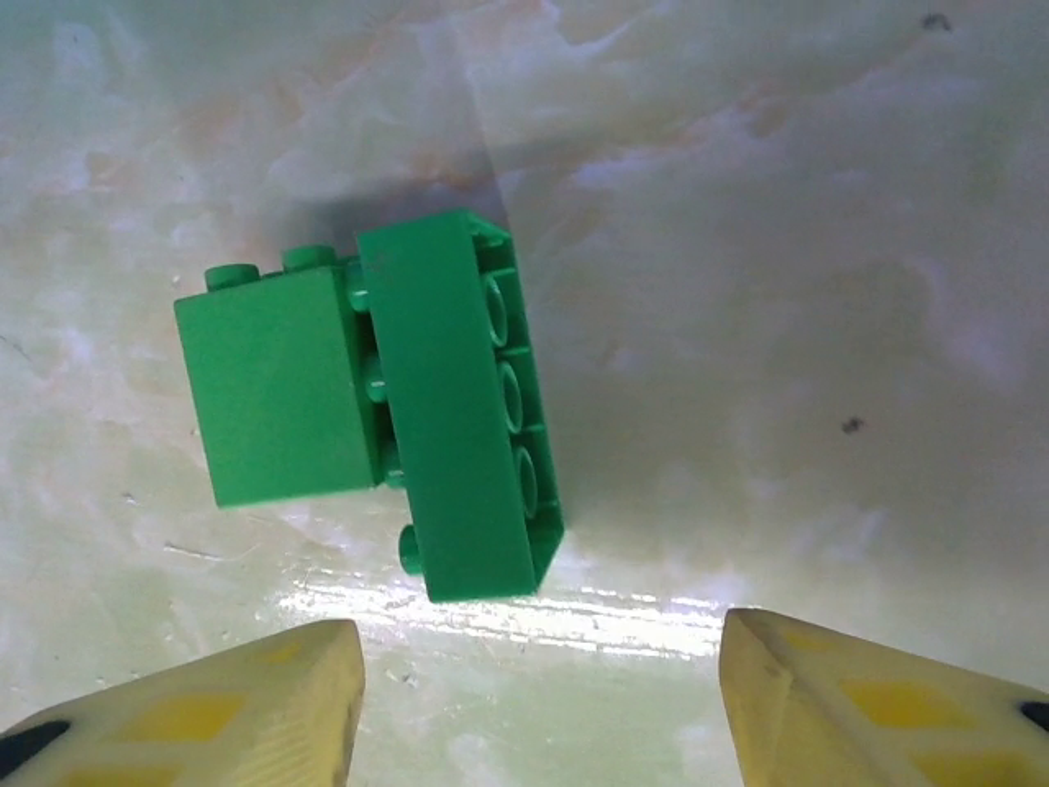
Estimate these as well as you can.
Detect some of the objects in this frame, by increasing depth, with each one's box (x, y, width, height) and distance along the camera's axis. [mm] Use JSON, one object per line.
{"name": "green toy block", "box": [356, 210, 208, 392], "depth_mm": 102}
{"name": "green toy block", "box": [175, 246, 220, 261], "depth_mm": 109}

